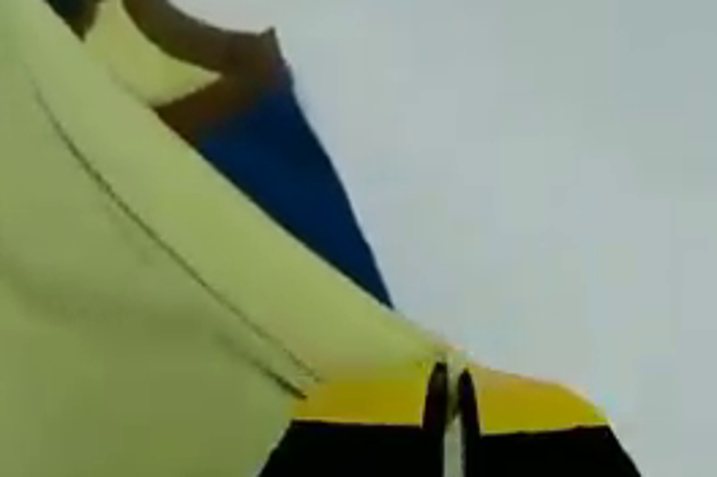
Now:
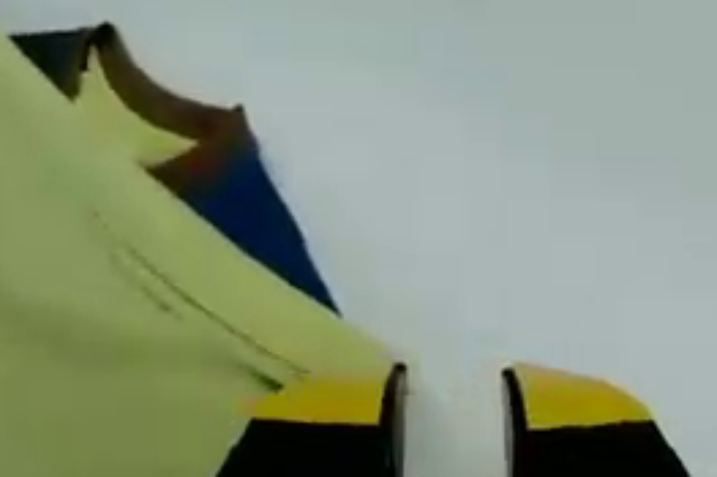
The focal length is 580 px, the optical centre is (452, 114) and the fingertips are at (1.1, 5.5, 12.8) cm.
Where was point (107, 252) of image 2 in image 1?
[114, 209]
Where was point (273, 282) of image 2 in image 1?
[296, 251]
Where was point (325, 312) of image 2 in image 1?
[363, 284]
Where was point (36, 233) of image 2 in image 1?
[42, 188]
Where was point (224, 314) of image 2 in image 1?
[240, 286]
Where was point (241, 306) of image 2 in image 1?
[260, 276]
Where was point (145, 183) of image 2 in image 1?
[160, 135]
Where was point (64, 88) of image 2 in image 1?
[75, 23]
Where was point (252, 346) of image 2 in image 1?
[271, 326]
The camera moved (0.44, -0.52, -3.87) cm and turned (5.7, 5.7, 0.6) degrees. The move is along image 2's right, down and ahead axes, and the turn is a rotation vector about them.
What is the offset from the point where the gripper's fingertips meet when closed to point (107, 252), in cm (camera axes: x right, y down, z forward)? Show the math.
In image 1: (114, 209)
Lens distortion: too large to triangulate
Depth by eye ~ 19.9 cm
Right of the camera ~ -13.9 cm
Down from the camera ~ 5.5 cm
Offset = (right, down, depth) - fingertips = (-13.9, 5.5, 19.9) - (1.1, 5.5, 12.8) = (-15.0, 0.0, 7.1) cm
Between the fingers? no
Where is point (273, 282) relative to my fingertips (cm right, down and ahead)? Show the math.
In image 1: (296, 251)
Lens distortion: too large to triangulate
Depth by eye ~ 18.4 cm
Right of the camera ~ -6.0 cm
Down from the camera ~ 5.7 cm
Offset = (right, down, depth) - fingertips = (-6.0, 5.7, 18.4) - (1.1, 5.5, 12.8) = (-7.1, 0.2, 5.6) cm
Between the fingers? no
